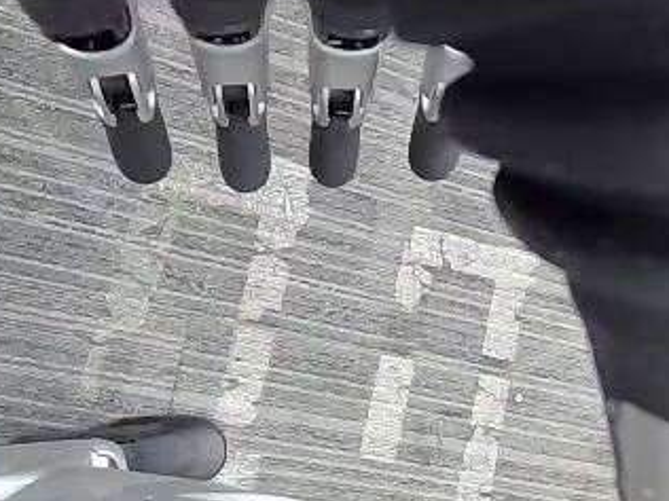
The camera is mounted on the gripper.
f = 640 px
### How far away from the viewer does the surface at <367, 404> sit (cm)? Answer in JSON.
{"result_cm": 68.3}

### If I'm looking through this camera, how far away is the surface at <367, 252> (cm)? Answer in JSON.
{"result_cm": 69.7}

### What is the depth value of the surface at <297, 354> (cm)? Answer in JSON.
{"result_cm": 66.7}

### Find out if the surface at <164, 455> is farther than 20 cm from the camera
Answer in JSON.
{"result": true}

